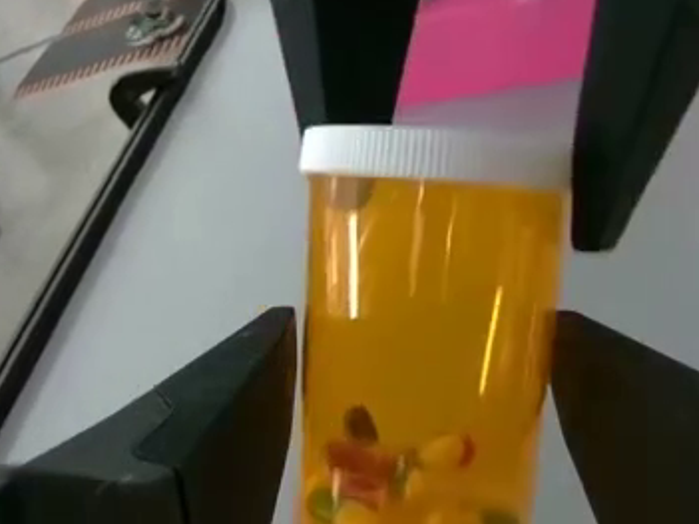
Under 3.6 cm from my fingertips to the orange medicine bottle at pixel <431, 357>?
yes

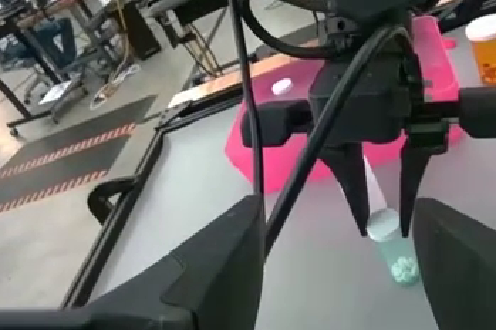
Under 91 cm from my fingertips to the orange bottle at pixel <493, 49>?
yes

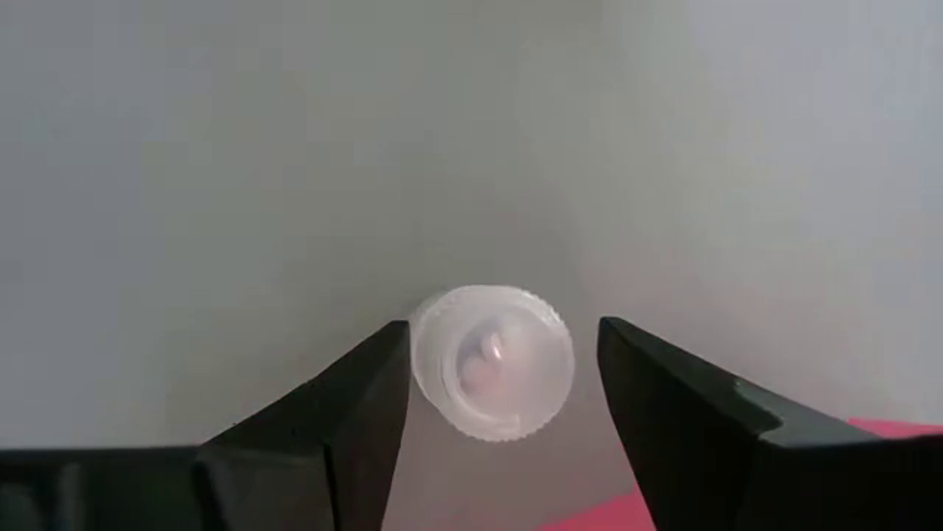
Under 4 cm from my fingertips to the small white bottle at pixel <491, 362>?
yes

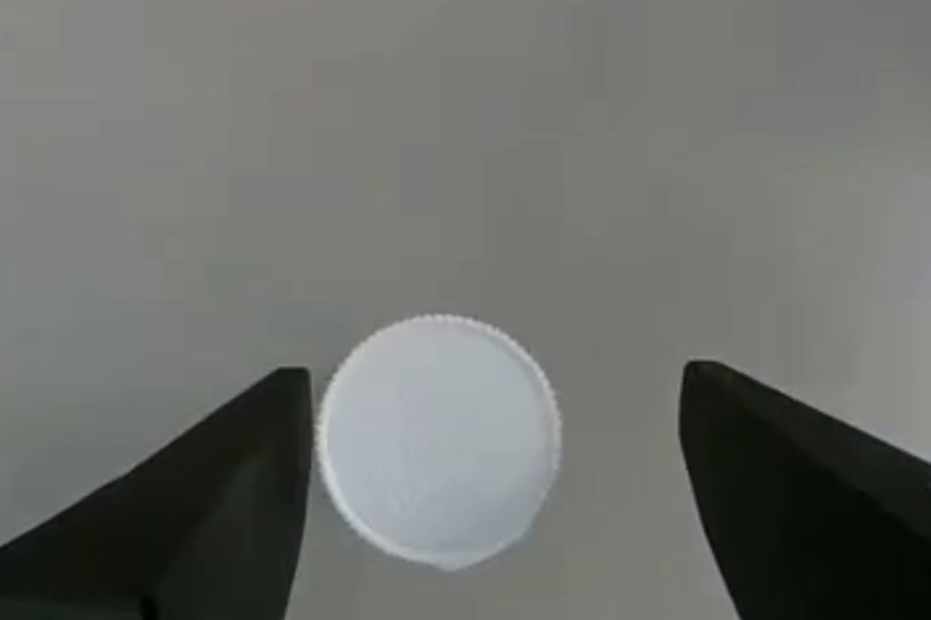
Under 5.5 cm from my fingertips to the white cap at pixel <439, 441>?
yes

